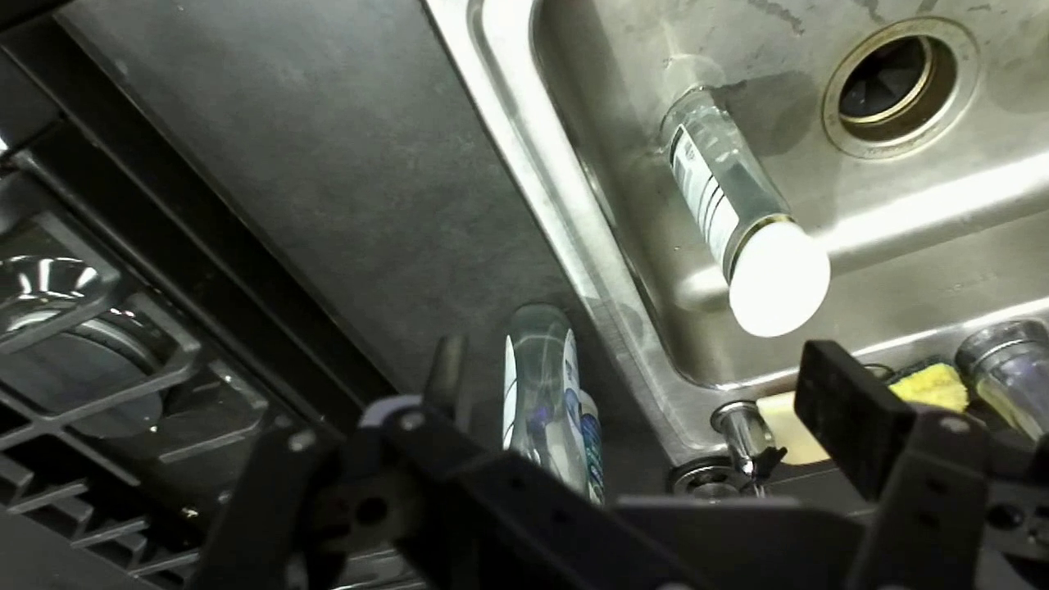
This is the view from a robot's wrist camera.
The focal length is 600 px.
How much is the width of the bottle @ [774, 263]? Roughly is fine. Don't use digits. two inches
